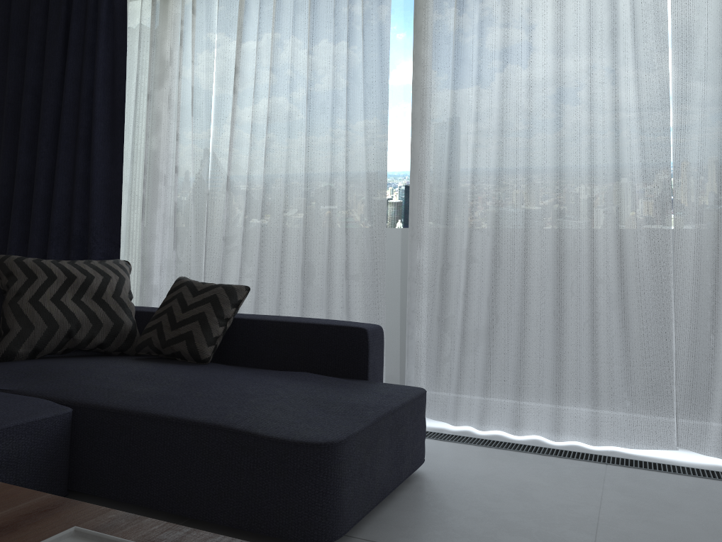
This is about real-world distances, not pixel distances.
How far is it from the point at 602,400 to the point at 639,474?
373mm

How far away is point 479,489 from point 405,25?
7.52ft

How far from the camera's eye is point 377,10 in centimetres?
318

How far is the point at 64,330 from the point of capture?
2.64 m

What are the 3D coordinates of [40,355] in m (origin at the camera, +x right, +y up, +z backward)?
(-1.33, -0.35, -2.63)

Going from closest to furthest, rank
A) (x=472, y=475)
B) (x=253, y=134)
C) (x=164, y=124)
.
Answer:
(x=472, y=475) < (x=253, y=134) < (x=164, y=124)

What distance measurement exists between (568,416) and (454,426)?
53 cm

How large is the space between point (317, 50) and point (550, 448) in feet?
7.42

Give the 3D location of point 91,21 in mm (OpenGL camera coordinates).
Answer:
(-1728, 1592, -3888)

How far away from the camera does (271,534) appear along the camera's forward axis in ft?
5.53

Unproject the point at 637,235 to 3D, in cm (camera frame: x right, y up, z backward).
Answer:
(118, 15, -267)

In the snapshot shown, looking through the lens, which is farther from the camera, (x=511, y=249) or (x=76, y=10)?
(x=76, y=10)

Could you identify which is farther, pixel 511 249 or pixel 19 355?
pixel 511 249

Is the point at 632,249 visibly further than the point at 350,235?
No

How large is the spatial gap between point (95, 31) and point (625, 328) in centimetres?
356

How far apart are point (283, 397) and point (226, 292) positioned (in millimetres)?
812

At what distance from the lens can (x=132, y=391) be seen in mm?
2032

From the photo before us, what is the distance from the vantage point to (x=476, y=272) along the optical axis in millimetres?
2941

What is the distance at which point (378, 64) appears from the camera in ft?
10.4

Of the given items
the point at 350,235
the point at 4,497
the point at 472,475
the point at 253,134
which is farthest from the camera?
the point at 253,134

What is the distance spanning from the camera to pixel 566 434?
2767 millimetres

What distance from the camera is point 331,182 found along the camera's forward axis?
129 inches

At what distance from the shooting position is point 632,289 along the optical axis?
2656mm
